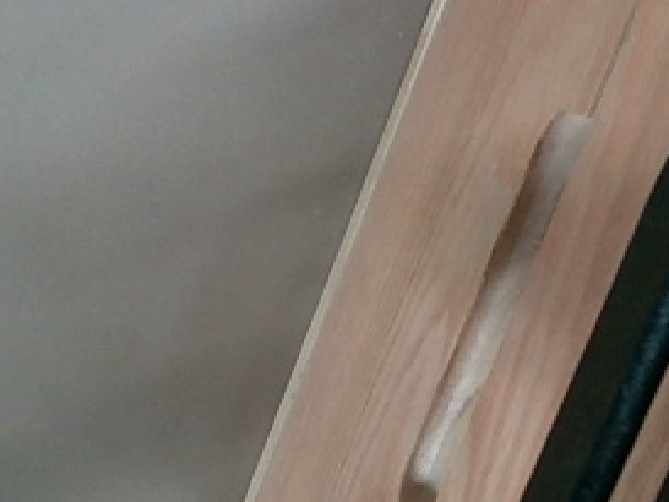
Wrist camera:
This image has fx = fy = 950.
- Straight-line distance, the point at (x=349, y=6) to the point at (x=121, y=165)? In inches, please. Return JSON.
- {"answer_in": 4.3}
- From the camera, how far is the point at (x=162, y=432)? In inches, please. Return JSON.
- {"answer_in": 16.1}
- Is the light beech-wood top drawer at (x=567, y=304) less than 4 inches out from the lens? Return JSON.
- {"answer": false}
